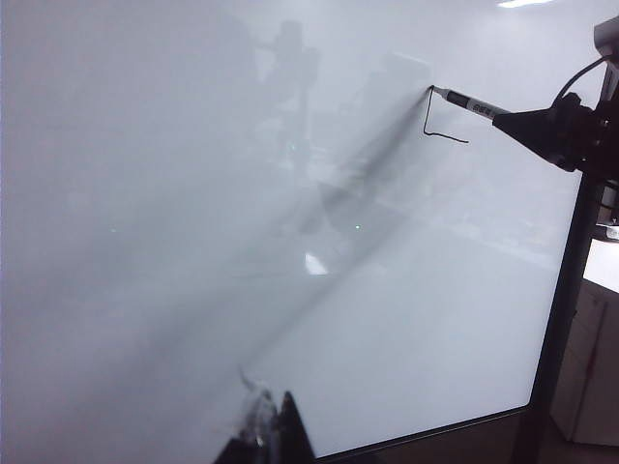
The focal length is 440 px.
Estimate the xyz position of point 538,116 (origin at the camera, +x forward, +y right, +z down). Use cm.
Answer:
(40.4, 20.2, -10.7)

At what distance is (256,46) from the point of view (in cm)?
41.5

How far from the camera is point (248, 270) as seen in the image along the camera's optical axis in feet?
1.617

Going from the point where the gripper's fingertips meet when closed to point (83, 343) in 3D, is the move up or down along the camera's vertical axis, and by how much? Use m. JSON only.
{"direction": "down", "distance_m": 0.074}

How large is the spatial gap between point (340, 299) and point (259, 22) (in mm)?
327

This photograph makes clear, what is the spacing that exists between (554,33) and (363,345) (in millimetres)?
468

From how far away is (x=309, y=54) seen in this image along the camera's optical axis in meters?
0.438

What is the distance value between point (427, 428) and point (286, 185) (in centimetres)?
47.9

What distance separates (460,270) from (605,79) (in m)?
0.332

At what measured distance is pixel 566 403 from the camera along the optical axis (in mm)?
1772

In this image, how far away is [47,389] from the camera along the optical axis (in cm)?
45.0

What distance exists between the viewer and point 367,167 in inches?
19.99

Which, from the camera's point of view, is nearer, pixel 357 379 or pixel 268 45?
pixel 268 45

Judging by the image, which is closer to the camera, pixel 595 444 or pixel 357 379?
pixel 357 379

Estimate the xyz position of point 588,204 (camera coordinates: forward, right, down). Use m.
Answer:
(0.673, 0.413, -0.044)

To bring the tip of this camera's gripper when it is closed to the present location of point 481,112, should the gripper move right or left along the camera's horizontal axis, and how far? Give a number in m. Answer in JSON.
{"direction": "right", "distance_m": 0.183}

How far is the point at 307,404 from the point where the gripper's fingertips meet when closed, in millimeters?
534

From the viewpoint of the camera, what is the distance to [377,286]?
574 mm

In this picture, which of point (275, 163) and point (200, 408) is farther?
point (200, 408)

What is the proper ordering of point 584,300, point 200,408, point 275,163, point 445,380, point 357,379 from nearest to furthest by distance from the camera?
point 275,163
point 200,408
point 357,379
point 445,380
point 584,300

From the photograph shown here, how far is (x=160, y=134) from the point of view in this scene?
407 mm

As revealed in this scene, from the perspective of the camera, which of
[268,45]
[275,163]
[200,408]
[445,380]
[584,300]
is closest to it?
[268,45]

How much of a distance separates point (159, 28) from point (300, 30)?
130 millimetres

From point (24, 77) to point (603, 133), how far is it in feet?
1.563

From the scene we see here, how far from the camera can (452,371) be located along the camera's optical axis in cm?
68.5

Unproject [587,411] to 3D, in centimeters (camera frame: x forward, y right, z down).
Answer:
(168.6, 103.3, 68.3)

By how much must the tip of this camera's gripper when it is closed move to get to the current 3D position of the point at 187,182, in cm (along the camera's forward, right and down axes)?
(33.7, -11.9, -8.8)
